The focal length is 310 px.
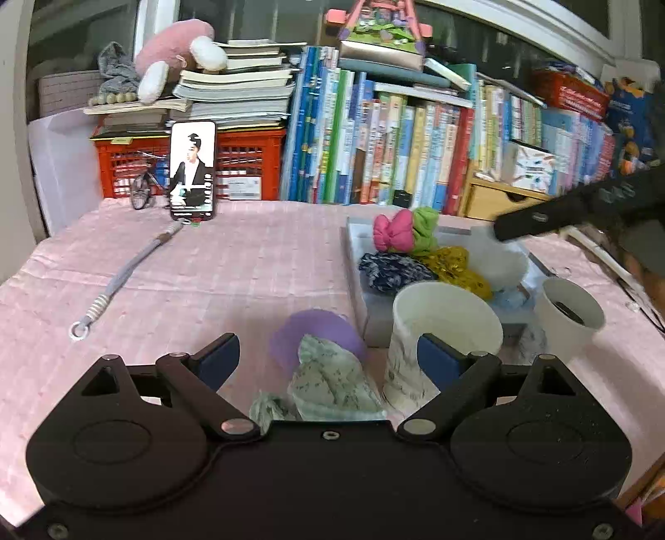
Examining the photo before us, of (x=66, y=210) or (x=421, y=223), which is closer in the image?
(x=421, y=223)

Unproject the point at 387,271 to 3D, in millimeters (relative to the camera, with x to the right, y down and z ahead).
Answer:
(59, 11, 321)

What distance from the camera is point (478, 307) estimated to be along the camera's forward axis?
0.199 m

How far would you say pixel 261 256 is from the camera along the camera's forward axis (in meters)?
0.389

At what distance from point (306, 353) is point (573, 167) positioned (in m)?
0.782

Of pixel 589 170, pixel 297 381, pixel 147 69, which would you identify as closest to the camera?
pixel 297 381

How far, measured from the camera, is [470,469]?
0.043m

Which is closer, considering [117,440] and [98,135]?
[117,440]

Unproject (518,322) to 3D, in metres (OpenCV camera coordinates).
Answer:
(0.186, 0.060, 0.263)

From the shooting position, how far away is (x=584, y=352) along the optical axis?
27.6cm

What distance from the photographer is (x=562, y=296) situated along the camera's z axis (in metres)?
0.239

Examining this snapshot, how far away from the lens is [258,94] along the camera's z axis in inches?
17.30

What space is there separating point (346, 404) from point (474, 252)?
32.4 centimetres

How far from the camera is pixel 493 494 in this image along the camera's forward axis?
0.036 meters

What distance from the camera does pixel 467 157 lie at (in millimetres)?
556

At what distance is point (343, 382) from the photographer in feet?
0.596

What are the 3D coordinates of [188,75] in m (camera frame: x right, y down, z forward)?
(-0.233, -0.305, 0.404)

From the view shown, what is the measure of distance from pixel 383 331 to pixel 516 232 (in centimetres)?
14.2

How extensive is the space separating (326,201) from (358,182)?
74mm

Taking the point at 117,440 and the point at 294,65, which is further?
the point at 294,65

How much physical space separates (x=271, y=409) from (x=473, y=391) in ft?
0.443

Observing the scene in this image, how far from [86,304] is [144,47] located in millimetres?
440

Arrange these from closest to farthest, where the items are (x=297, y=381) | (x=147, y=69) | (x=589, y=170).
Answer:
(x=297, y=381) → (x=147, y=69) → (x=589, y=170)
